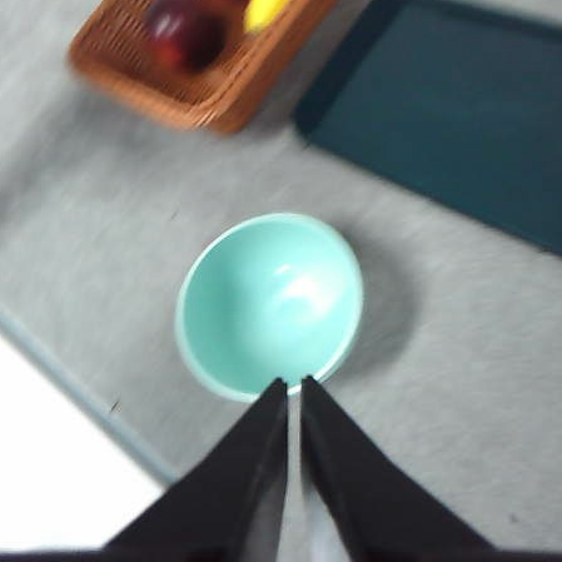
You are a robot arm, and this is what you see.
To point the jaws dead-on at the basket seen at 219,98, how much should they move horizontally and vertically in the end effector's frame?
Left by 5.3 centimeters, then up by 3.3 centimeters.
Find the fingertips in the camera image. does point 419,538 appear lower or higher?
Lower.
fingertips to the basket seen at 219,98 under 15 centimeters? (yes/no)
No.
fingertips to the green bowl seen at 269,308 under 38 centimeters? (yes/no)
Yes.
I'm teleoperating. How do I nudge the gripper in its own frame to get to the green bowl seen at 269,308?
Left by 1.6 centimeters, then down by 10.5 centimeters, then forward by 25.6 centimeters.
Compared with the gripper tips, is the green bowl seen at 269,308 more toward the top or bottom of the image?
Top.
